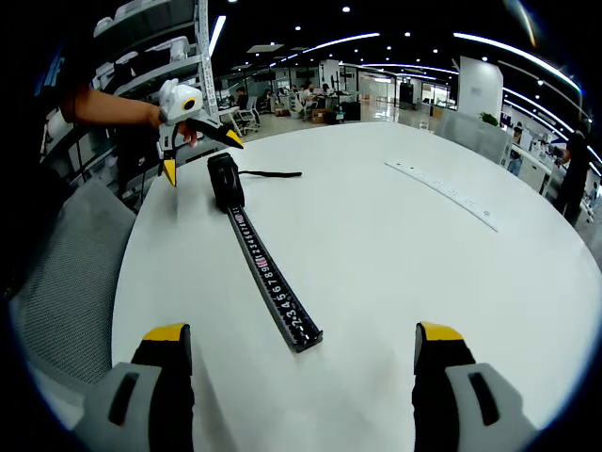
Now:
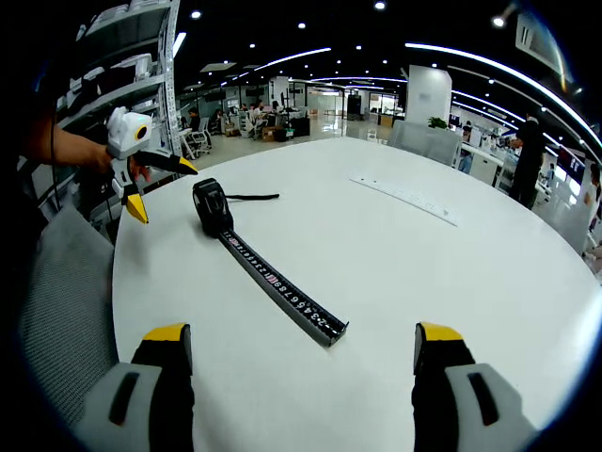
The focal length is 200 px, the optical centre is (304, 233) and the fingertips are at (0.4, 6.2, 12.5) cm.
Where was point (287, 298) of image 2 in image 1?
[269, 286]
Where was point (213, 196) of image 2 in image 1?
[222, 170]
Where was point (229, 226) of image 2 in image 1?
[240, 202]
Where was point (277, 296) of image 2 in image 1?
[260, 282]
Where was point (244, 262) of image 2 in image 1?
[241, 240]
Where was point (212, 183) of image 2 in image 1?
[224, 157]
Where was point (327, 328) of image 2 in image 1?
[300, 331]
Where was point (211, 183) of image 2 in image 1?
[223, 157]
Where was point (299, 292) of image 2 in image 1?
[284, 282]
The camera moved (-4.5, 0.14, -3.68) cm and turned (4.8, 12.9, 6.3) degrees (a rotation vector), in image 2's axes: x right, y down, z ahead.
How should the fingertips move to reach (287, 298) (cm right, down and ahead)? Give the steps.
In image 1: (269, 286)
Lens distortion: small
With the camera's turn undone = (269, 286) rotated by (-4.8, -12.9, -6.3) degrees = (226, 315)
Shift in x = 226 - 287 = -61 px
Pixels from centre = 226 - 304 = -78 px
Depth = (focal length * move right - pixels from centre * move ahead) / shift = (200 * (-4.5) - (-78) * (-3.68)) / (-61) = (-900 - 287.04) / (-61) = -1187.04 / (-61) = 19.5 cm
Right of the camera: about -1.8 cm
Down from the camera: about 6.5 cm
Offset = (right, down, depth) - fingertips = (-1.8, 6.5, 19.5) - (0.4, 6.2, 12.5) = (-2.2, 0.3, 7.0) cm
Between the fingers? no
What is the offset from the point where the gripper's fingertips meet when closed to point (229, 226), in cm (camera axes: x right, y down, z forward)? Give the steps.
In image 1: (240, 202)
Lens distortion: small
With the camera's turn undone = (240, 202) rotated by (-4.8, -12.9, -6.3) degrees = (184, 227)
Shift in x = 184 - 229 = -45 px
Pixels from centre = 184 - 304 = -120 px
Depth = (focal length * move right - pixels from centre * move ahead) / shift = (200 * (-4.5) - (-120) * (-3.68)) / (-45) = (-900 - 441.6) / (-45) = -1341.6 / (-45) = 29.8 cm
Right of the camera: about -11.7 cm
Down from the camera: about -1.2 cm
Offset = (right, down, depth) - fingertips = (-11.7, -1.2, 29.8) - (0.4, 6.2, 12.5) = (-12.1, -7.4, 17.3) cm
Between the fingers? no
